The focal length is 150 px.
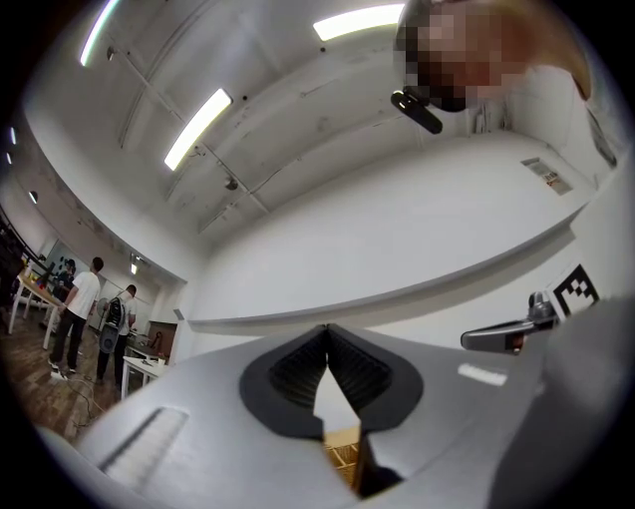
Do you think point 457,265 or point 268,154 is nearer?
point 457,265

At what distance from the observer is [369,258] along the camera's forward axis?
3.171 ft

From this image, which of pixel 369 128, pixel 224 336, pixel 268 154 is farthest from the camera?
pixel 268 154

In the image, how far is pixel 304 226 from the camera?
1.54m

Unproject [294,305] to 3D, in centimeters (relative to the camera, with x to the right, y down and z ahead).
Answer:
(-16.8, 37.5, 105.4)

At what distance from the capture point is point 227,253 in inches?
86.95

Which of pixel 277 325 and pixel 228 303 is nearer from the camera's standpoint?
pixel 277 325

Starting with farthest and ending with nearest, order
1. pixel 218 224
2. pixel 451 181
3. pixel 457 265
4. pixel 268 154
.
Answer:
pixel 218 224
pixel 268 154
pixel 451 181
pixel 457 265

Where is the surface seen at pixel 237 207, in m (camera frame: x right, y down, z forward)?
(-1.243, -0.737, 2.125)

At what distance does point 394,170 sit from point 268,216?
176.2cm

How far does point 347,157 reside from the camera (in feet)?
5.22

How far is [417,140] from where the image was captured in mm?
1284

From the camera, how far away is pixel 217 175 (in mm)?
1859

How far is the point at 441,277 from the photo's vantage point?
0.69 metres

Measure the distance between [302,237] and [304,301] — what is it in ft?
2.16

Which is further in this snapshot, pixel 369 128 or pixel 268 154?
pixel 268 154

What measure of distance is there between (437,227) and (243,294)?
1.76 meters

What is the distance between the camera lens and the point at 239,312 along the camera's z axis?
4.285ft

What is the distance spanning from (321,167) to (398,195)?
102.8 centimetres

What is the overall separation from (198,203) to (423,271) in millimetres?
3287

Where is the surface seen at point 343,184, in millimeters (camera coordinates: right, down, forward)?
(302, -827, 1645)

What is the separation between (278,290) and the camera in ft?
3.98

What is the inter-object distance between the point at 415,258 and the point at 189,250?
3346 millimetres
